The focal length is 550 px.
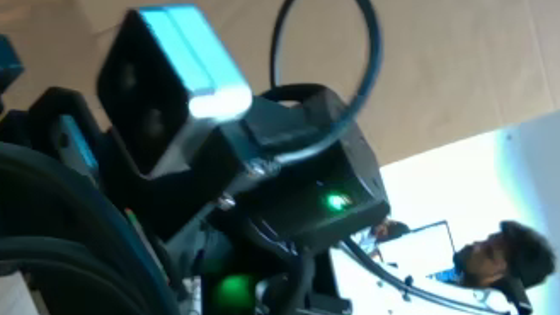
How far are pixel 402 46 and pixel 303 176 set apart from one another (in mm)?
752

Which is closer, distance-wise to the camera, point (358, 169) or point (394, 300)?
point (358, 169)

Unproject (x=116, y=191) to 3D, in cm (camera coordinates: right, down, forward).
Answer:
(-6.2, 1.3, 20.4)

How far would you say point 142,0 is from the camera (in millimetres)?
923

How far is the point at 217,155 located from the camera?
0.171 metres

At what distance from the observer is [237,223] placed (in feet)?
0.811

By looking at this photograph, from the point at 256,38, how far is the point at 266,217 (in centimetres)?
72.9

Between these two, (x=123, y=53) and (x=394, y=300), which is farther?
(x=394, y=300)

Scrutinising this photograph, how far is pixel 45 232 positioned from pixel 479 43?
86.5 cm

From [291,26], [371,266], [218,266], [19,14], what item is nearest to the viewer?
[218,266]

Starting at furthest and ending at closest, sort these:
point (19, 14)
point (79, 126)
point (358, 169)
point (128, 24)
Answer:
point (19, 14) → point (358, 169) → point (79, 126) → point (128, 24)

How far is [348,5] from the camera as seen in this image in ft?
2.993

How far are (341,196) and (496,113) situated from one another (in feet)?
2.686

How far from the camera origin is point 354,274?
318 mm

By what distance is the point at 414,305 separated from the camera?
359 millimetres

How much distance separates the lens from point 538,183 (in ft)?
12.343

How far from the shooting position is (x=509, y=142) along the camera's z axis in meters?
3.716

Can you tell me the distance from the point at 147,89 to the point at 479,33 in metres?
0.860

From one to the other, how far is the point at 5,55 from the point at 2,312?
0.418 m

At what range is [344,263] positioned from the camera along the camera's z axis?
310 mm

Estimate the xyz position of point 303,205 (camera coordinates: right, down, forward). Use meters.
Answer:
(0.009, 0.021, 0.239)

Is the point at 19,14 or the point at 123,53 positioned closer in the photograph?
the point at 123,53

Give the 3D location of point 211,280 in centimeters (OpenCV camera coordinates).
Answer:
(-3.4, 6.1, 27.3)
